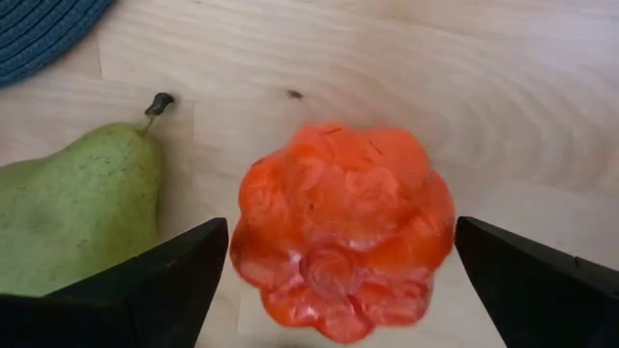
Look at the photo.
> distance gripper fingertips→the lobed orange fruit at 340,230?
2.0 cm
